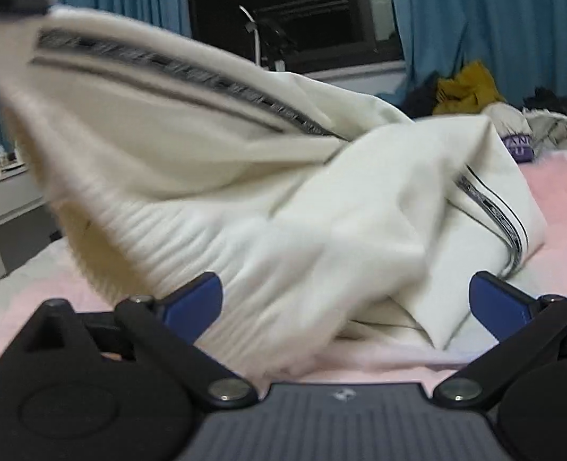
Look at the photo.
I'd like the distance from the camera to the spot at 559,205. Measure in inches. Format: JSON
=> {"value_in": 15.6}
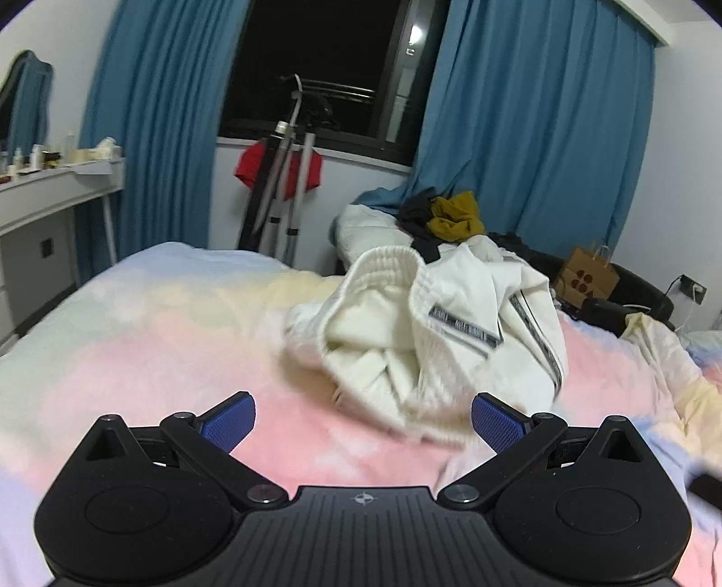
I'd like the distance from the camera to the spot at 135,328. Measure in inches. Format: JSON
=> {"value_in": 14.6}
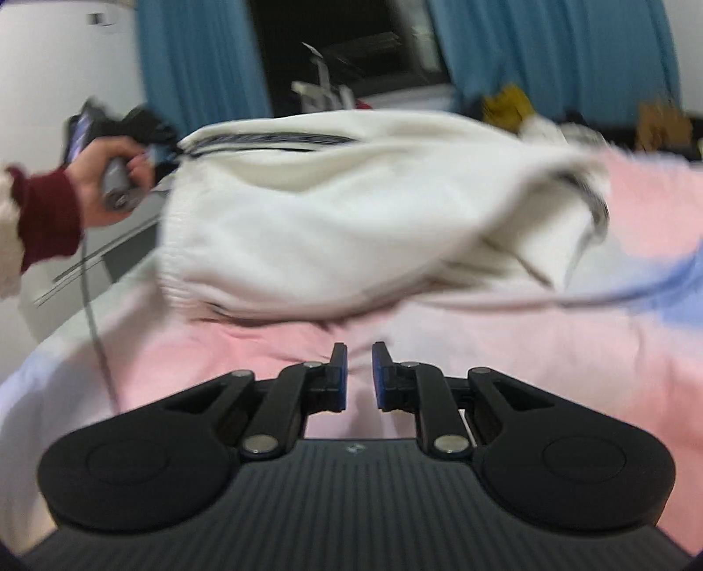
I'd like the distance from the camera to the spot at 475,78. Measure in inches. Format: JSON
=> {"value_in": 49.2}
